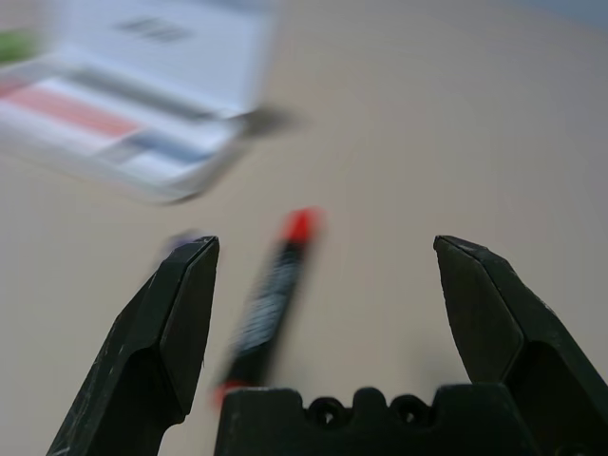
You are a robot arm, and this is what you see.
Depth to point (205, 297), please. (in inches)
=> ~5in
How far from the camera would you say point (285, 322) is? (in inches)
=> ~8in
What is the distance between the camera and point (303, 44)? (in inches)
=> ~20in
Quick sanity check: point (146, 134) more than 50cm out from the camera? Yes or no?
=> No
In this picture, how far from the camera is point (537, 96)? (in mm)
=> ~505mm
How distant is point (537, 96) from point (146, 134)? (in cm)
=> ~50cm
